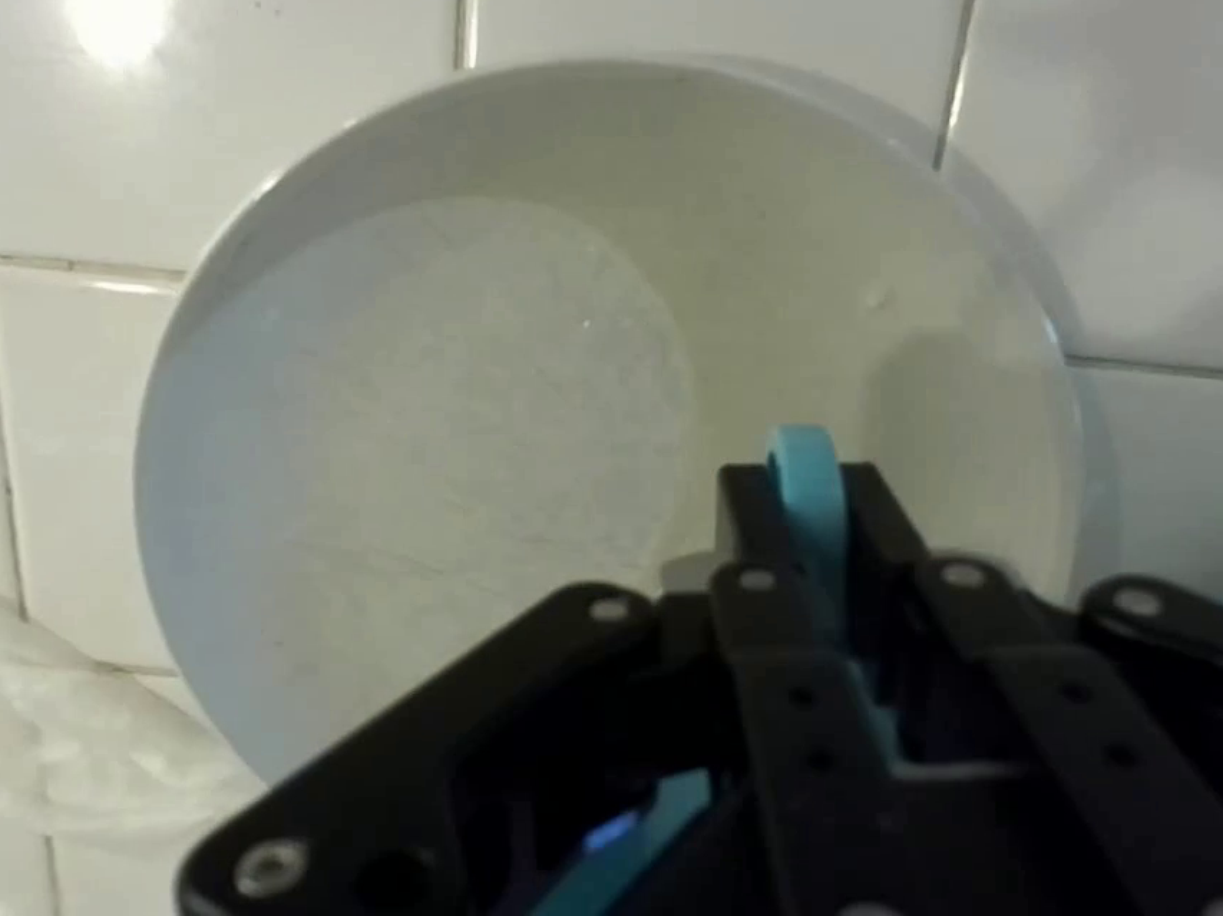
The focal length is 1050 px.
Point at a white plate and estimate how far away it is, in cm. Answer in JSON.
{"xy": [614, 261], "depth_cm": 24.1}
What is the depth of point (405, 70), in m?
0.235
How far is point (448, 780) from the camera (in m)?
0.093
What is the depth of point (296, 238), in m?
0.223
